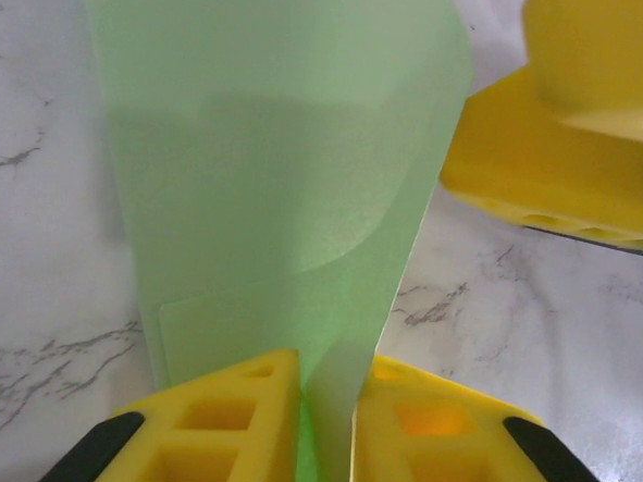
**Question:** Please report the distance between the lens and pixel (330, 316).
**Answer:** 10.6 cm.

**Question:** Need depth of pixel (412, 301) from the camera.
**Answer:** 12.4 cm.

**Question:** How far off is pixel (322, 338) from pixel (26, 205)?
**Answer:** 6.8 cm.

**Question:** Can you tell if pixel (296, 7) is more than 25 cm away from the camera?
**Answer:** No.

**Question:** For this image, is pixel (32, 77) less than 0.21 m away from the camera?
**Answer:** Yes.

